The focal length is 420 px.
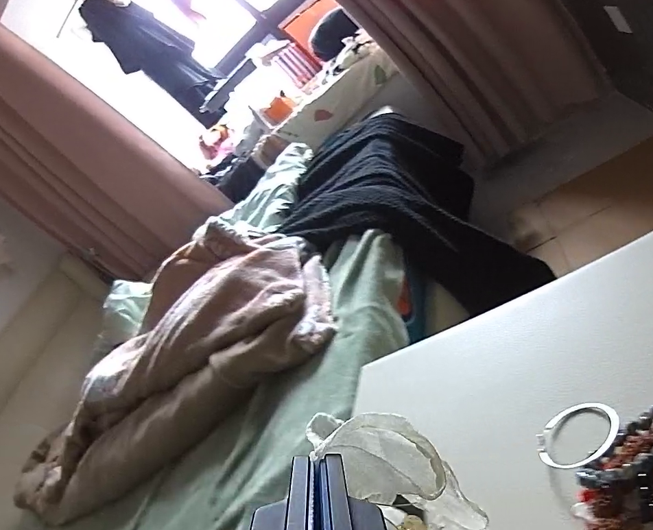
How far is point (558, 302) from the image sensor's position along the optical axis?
0.297 meters

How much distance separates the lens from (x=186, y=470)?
53.4 centimetres

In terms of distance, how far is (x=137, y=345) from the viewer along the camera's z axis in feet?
2.642

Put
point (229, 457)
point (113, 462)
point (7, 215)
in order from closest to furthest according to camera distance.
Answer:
point (229, 457) → point (113, 462) → point (7, 215)

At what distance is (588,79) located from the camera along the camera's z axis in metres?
1.250

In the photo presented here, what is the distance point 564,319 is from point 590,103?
60.35 inches

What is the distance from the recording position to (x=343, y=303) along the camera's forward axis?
58.1cm

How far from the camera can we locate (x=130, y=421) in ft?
2.151

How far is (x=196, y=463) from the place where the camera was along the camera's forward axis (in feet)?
1.730

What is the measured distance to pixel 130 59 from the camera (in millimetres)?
1863

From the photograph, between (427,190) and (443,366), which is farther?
(427,190)

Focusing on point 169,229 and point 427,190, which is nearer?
point 427,190

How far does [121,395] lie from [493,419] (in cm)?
67.2

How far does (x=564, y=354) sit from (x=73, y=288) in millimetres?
2616

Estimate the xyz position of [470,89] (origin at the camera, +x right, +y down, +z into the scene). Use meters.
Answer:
(0.510, -0.656, 1.378)

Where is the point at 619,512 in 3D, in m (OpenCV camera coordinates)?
(0.144, 0.107, 0.139)

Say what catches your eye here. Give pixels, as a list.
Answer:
- silver bangle (578, 433)
- translucent organza pouch (395, 472)

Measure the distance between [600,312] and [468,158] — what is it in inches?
54.89
